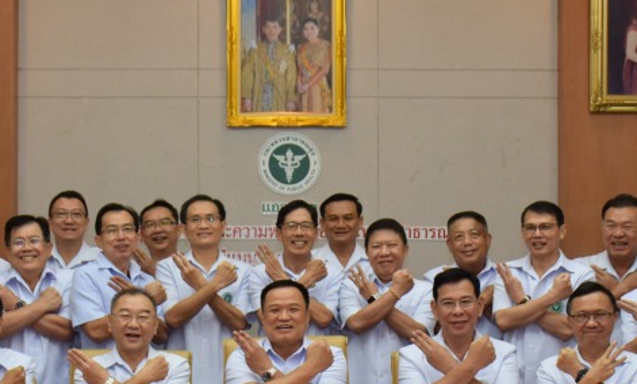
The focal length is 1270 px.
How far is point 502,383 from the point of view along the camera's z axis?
458cm

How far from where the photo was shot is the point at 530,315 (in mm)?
5044

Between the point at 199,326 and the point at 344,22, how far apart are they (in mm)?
2383

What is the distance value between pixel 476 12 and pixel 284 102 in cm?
118

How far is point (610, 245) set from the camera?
17.6 ft

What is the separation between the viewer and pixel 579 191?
6922 mm

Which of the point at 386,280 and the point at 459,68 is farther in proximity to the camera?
the point at 459,68

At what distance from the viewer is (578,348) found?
15.1 ft

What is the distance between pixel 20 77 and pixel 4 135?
361 millimetres

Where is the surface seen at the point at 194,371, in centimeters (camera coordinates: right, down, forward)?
(-52, 75, 527)

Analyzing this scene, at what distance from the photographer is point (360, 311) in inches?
199

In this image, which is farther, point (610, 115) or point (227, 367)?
point (610, 115)

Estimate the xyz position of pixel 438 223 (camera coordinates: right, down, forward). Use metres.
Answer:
(0.67, 0.18, 7.05)

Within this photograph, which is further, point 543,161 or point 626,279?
point 543,161

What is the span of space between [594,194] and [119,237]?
2853 millimetres

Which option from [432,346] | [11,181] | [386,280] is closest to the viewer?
[432,346]

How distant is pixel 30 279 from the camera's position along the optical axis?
5.29m

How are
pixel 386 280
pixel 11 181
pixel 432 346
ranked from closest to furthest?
1. pixel 432 346
2. pixel 386 280
3. pixel 11 181

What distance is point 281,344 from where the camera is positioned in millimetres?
4568

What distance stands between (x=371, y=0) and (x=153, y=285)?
259 centimetres

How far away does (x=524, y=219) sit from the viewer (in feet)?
17.6

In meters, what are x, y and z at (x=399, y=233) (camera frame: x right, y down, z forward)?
(0.34, 0.17, 5.26)

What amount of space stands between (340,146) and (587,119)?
1.36 metres
